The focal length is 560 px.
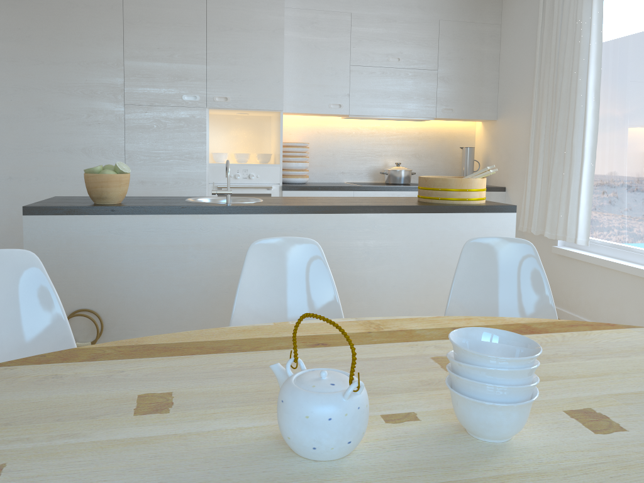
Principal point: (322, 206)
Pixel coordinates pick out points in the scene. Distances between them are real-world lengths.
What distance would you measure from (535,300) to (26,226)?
6.98 feet

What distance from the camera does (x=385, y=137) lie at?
17.3 ft

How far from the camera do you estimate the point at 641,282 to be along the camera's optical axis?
3.44 meters

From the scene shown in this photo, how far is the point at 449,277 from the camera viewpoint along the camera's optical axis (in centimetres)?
291

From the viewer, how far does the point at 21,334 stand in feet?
5.39

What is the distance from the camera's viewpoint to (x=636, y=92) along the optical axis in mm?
3601

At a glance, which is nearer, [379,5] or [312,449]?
[312,449]

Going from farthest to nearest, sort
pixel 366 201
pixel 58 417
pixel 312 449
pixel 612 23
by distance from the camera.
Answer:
1. pixel 612 23
2. pixel 366 201
3. pixel 58 417
4. pixel 312 449

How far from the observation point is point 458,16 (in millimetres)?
4907

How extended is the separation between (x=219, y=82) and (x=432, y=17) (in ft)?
6.44

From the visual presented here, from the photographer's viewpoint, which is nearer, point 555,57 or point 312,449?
point 312,449

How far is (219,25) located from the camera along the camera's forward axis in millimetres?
4264

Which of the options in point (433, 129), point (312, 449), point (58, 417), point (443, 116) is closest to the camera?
point (312, 449)

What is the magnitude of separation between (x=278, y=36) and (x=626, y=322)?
3.20 m

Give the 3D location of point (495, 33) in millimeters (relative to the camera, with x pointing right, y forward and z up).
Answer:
(1562, 5000, 1557)

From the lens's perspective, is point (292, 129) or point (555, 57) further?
point (292, 129)

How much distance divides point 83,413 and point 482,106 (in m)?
4.64

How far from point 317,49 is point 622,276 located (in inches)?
112

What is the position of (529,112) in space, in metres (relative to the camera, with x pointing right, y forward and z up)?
(1.71, 4.59, 0.78)

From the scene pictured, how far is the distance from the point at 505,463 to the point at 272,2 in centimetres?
406

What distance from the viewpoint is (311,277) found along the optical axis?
199 centimetres

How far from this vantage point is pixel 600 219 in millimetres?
3921

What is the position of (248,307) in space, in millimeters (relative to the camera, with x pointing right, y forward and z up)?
(-254, 1912, -349)
